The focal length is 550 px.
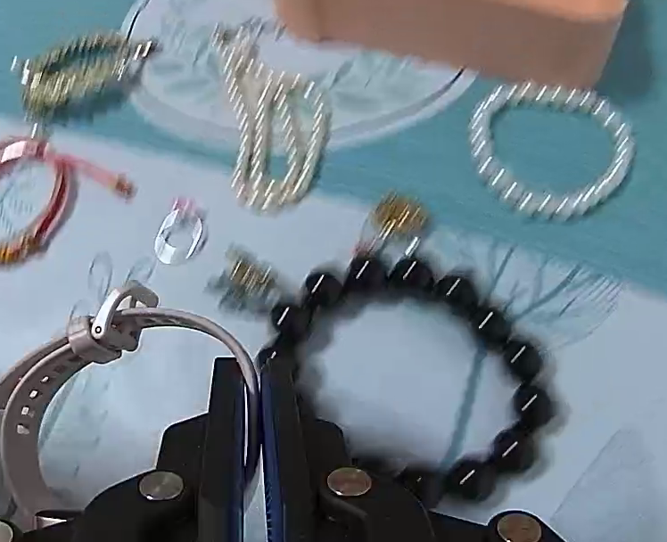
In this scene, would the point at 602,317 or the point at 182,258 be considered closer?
the point at 602,317

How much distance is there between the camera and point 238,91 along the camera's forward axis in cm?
24.9

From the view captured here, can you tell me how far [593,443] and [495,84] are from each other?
0.542ft

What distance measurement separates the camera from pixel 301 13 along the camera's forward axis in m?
0.25

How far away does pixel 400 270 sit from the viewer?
189 mm

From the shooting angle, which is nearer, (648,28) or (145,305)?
(145,305)

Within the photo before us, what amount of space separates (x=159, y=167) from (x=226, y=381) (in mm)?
148

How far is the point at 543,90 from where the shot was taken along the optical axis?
235 mm

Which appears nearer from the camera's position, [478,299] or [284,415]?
[284,415]

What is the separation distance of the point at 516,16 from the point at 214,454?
0.681 ft

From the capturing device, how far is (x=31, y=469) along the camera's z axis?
121mm

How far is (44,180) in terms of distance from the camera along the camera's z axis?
23.1 centimetres

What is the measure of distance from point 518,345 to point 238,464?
11.5 cm

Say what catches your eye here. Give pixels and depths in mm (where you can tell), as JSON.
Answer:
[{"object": "pink watch", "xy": [36, 397], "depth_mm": 121}, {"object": "clear ring", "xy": [178, 240]}, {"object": "pearl necklace", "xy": [275, 139]}, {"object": "white bead bracelet", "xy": [550, 148]}, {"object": "black bead bracelet", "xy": [417, 380]}, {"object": "gold bracelet", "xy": [79, 71]}]

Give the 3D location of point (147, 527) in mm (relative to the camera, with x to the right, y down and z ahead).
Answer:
(-25, 37, 68)

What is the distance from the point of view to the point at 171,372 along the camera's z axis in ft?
0.61

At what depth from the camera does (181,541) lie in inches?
2.79

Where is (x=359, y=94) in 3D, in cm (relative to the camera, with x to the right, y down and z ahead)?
(1.4, -8.0, 24.3)
